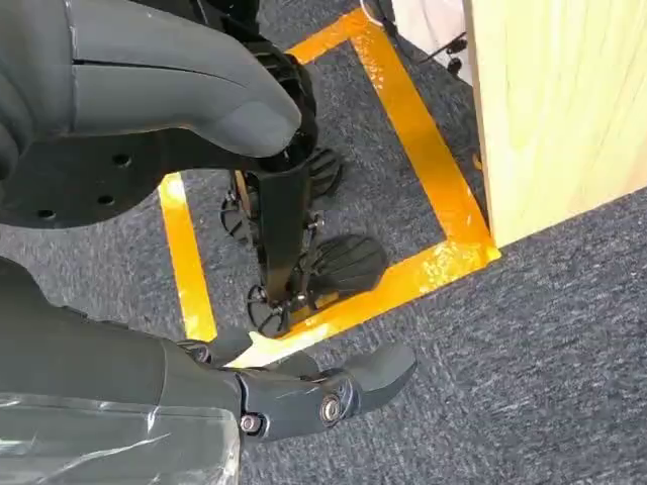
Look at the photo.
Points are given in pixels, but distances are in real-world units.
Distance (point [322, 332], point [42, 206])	51.7 centimetres
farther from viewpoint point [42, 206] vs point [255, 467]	point [255, 467]
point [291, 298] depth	68.8 centimetres
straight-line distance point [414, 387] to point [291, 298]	22.4 centimetres
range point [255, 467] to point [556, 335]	47.8 centimetres
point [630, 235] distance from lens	60.2 centimetres
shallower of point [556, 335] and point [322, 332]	point [556, 335]
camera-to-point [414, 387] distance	63.2 centimetres
